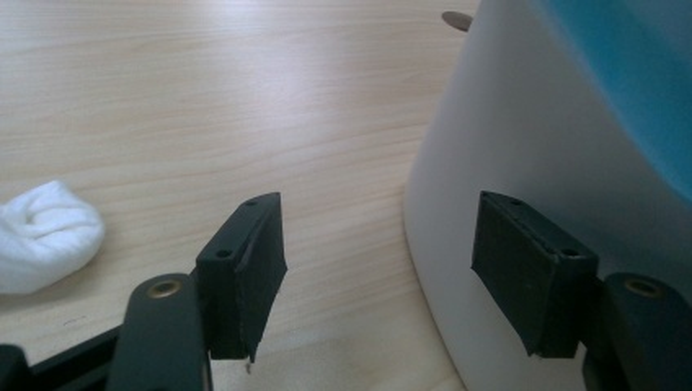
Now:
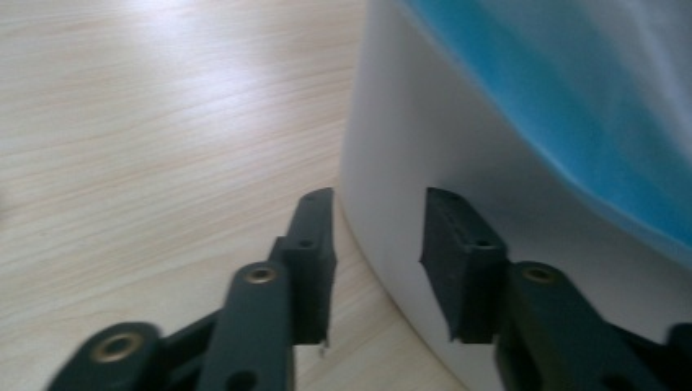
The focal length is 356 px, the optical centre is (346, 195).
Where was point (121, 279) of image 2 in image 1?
hidden
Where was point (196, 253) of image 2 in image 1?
[310, 331]
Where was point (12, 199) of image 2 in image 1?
[127, 236]
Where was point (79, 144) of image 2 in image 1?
[192, 178]
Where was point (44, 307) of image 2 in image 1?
hidden
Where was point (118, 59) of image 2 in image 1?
[232, 84]
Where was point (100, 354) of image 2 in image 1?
on the gripper
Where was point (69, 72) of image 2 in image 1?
[186, 94]
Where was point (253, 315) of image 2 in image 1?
on the gripper
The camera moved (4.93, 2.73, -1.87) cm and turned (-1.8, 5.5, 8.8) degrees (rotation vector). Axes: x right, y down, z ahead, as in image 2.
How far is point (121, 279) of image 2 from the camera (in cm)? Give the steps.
In image 1: hidden, so can't triangulate
Depth: about 15.1 cm
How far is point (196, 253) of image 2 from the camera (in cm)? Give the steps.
In image 1: (310, 331)
Lens distortion: small
With the camera's turn undone = (310, 331) rotated by (1.8, -5.5, -8.8) degrees = (296, 326)
Parallax in x = 296 - 196 = 100 px
Pixels from centre = 296 - 346 = -50 px
Depth = (focal length * move right - pixels from centre * move ahead) / parallax = (356 * 4.93 - (-50) * (-1.87)) / 100 = (1755.08 - 93.5) / 100 = 1661.58 / 100 = 16.6 cm
